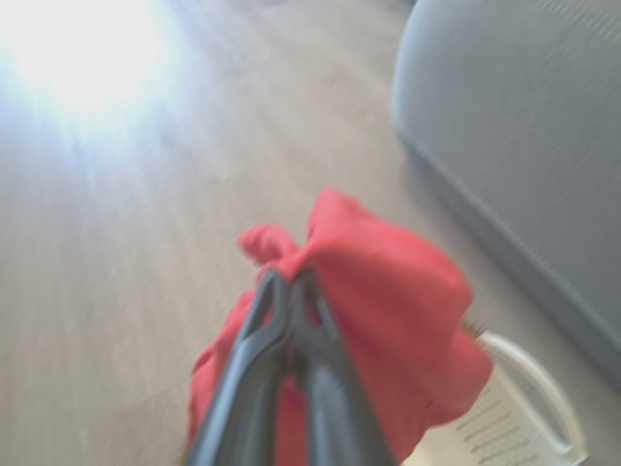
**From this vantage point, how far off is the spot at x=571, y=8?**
Around 32.5 cm.

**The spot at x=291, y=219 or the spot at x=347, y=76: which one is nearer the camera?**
The spot at x=291, y=219.

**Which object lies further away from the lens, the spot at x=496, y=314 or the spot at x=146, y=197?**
The spot at x=146, y=197.

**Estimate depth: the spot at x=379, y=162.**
Around 70.0 cm.

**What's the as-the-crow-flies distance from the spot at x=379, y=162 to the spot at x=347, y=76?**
Around 28.4 cm.

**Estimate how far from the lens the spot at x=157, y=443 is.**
Around 42.9 cm.

